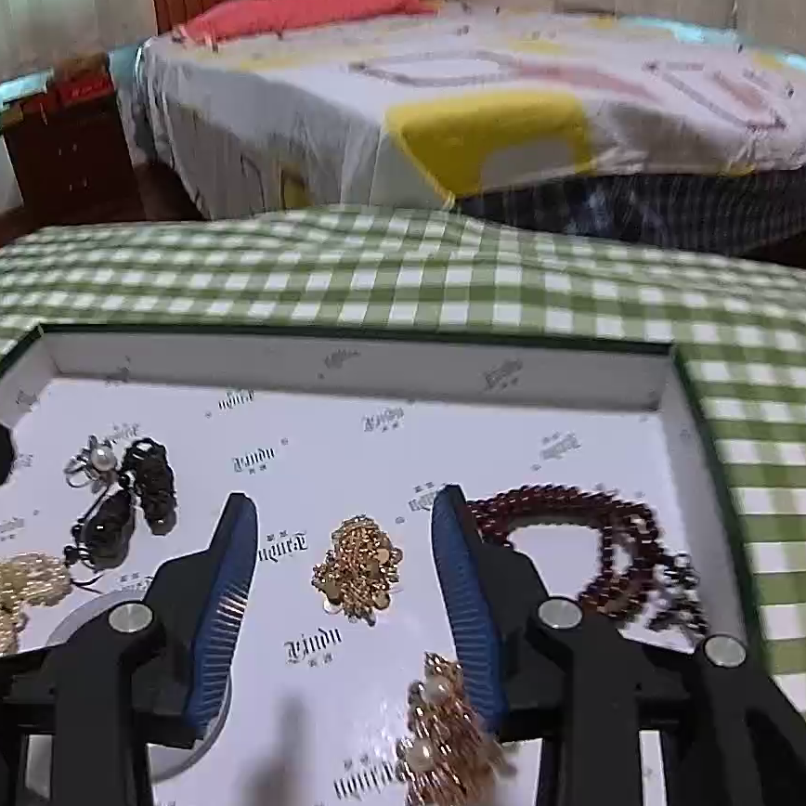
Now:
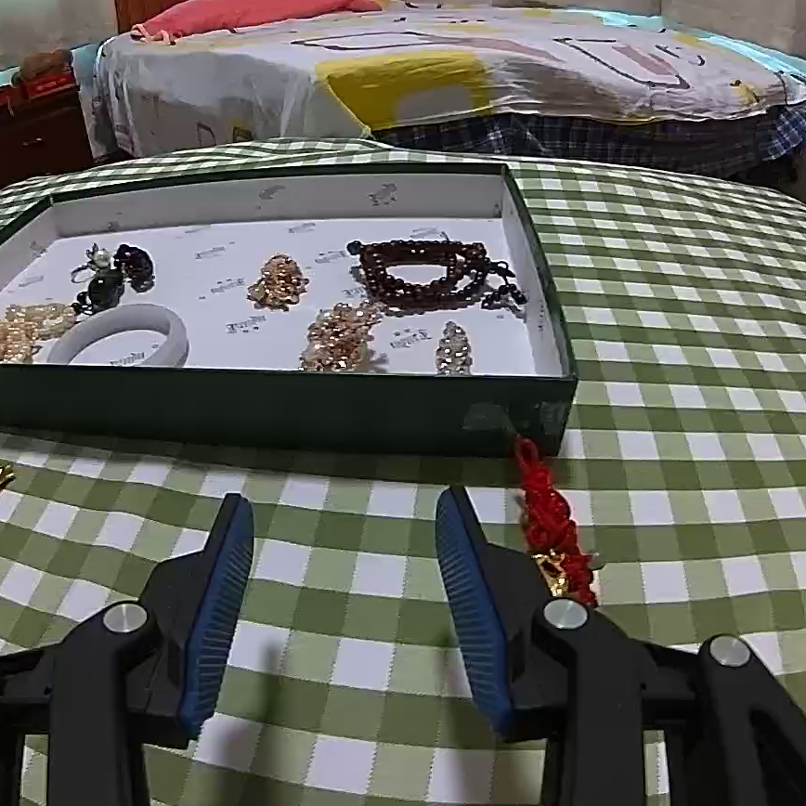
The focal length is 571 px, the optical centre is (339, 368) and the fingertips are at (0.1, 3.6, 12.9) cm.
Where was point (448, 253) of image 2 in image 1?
[601, 514]
